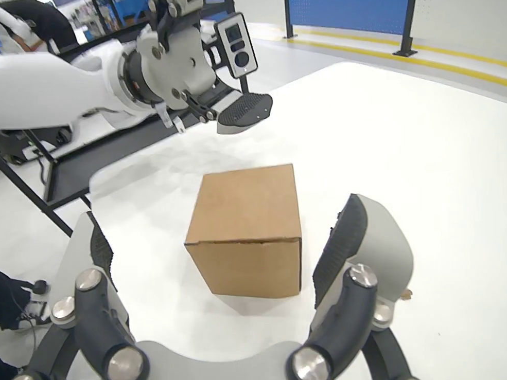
the small brown cardboard carton near 244,231 width estimate - 0.079 m
